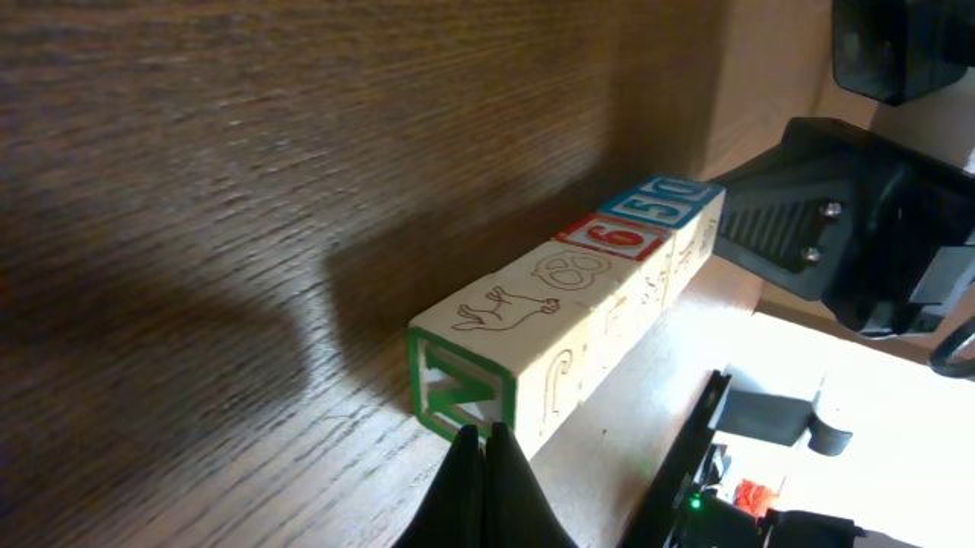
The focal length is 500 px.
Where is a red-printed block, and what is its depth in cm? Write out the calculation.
Position in the image: (625, 238)
Edges: (572, 225), (659, 247)
Size in the image = sqrt((659 - 572)^2 + (247 - 225)^2) = 90 px
Actual size ≈ 2.8 cm
Distance from the camera = focal length * actual size / size in the image = 500 * 2.8 / 90 = 15.6 cm
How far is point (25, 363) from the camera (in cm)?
5.7
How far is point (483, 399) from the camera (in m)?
0.104
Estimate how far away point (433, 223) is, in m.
0.109
